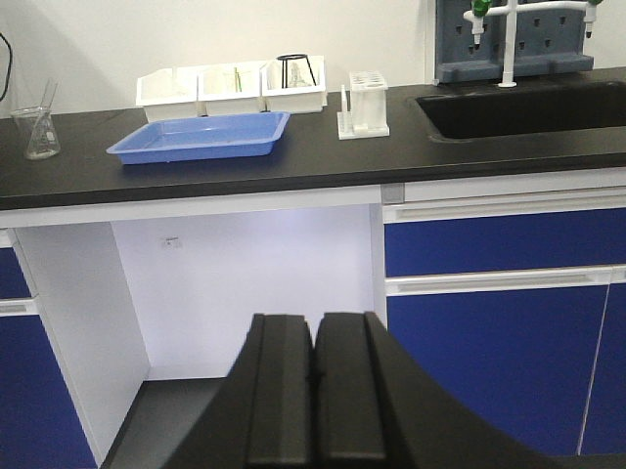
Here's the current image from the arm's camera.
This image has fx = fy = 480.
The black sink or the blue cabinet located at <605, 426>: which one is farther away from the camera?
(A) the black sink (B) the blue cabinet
(A) the black sink

